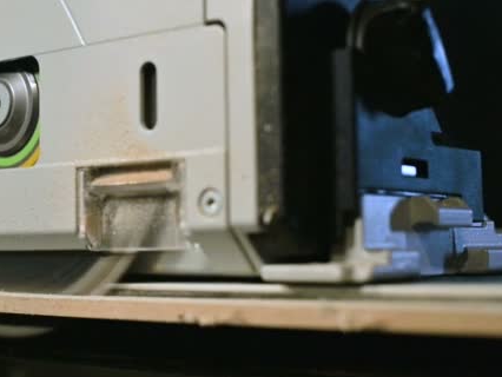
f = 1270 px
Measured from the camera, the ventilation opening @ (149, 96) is 0.45 m away.
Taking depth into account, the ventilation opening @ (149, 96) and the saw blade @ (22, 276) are 0.09 m apart.
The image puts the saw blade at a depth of 0.50 m.
